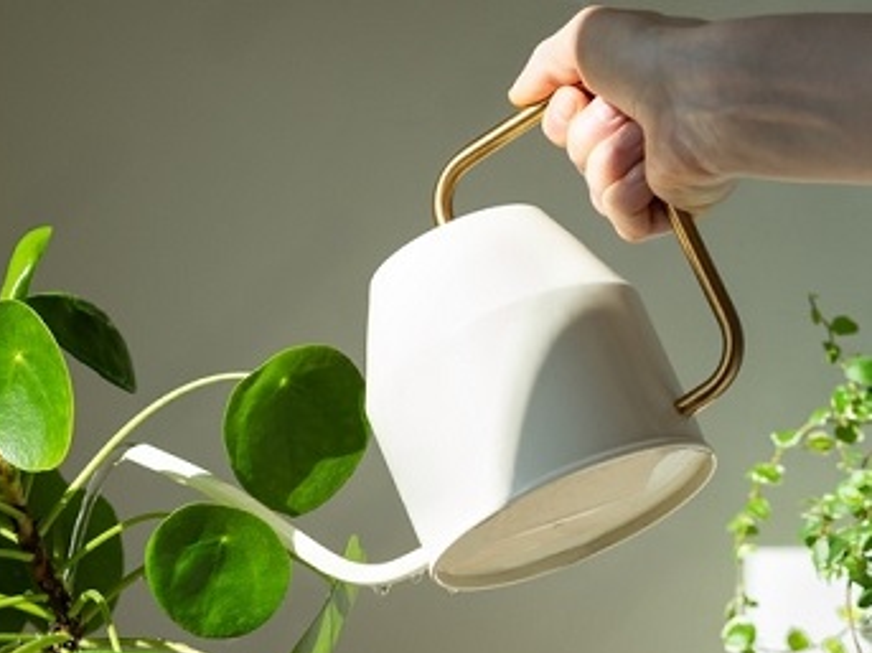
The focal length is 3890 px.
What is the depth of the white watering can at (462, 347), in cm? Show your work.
Edge pixels: (303, 563), (690, 215)
Real size ≈ 17.2 cm
Size in pixels = √((690 − 303)² + (563 − 215)²) = 520 px
Depth = focal length × real size ÷ size in pixels = 3890 × 17.2 ÷ 520 = 128.7 cm
